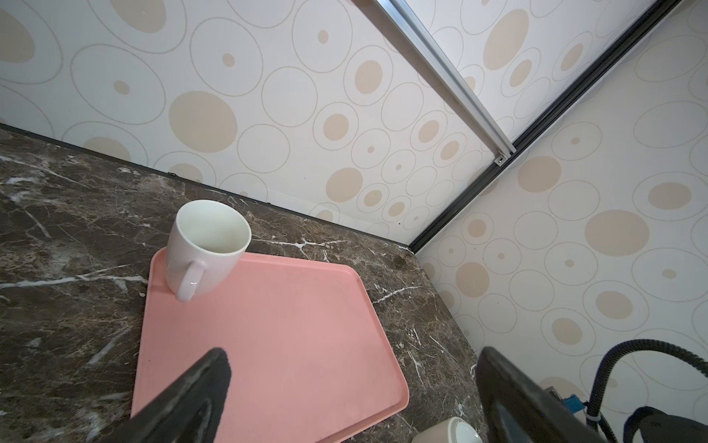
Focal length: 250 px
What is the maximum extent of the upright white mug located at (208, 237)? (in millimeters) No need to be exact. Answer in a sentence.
It's 117 millimetres long.
